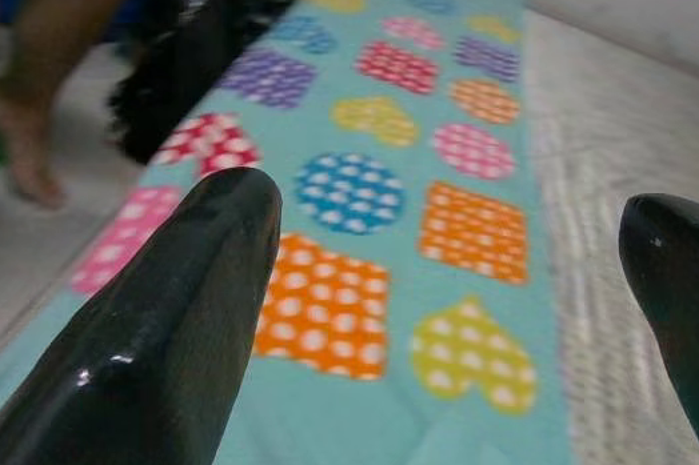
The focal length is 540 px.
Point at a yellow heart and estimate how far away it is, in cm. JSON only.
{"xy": [462, 348], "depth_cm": 51.7}
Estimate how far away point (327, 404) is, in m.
0.431
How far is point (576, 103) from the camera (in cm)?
104.6
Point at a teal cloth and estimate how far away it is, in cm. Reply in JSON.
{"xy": [308, 428], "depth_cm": 41.1}
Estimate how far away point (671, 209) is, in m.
0.090
